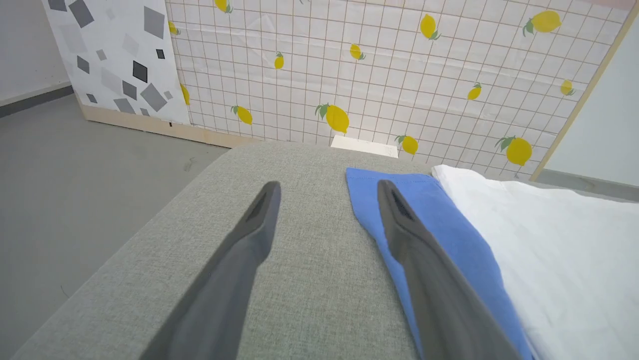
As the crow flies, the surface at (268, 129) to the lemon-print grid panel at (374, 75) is 41.8 centimetres.
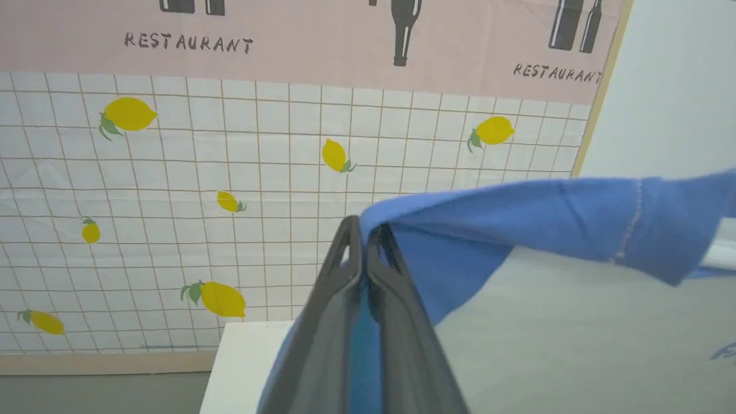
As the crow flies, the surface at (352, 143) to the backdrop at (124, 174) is 37.0 centimetres.
